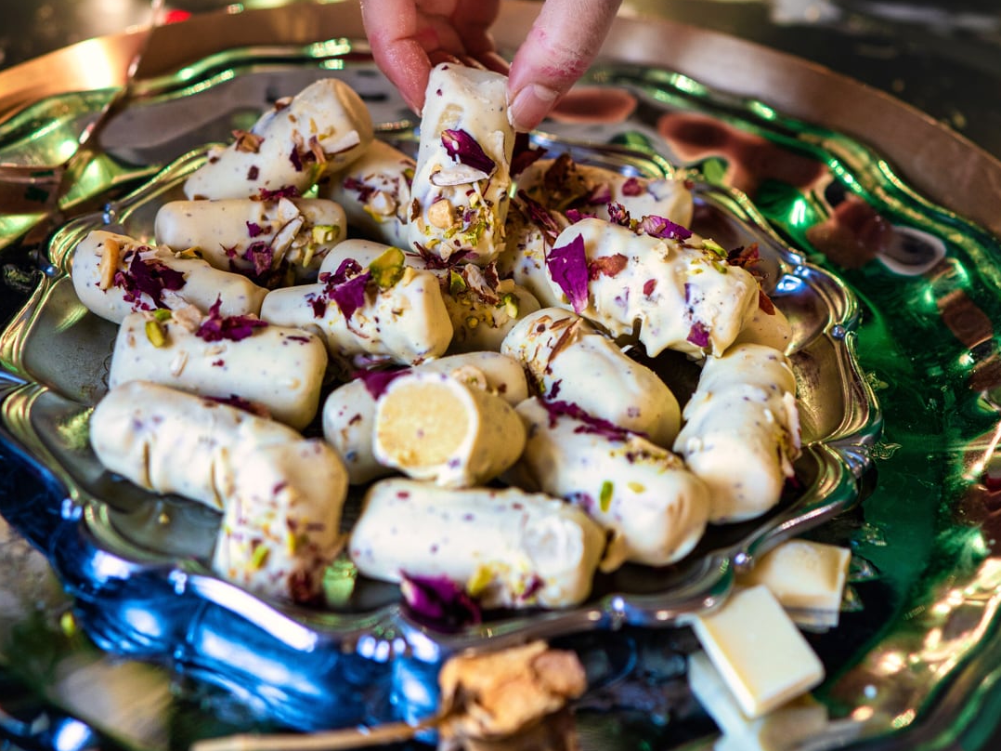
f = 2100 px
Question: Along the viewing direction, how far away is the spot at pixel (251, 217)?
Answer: 0.537 m

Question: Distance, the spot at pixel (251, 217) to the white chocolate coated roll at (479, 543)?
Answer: 0.127 m

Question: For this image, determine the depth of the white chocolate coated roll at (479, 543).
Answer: 0.450 m

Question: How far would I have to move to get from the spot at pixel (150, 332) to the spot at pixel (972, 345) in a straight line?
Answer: 0.211 m

